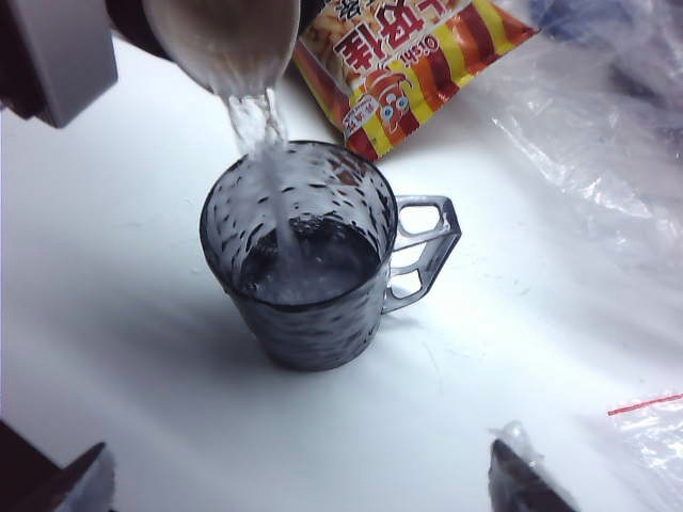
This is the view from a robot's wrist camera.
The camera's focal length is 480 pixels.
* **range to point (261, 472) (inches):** 9.2
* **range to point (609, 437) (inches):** 9.4
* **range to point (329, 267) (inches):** 10.7
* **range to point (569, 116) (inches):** 13.0
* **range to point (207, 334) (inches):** 10.5
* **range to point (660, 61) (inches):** 11.4
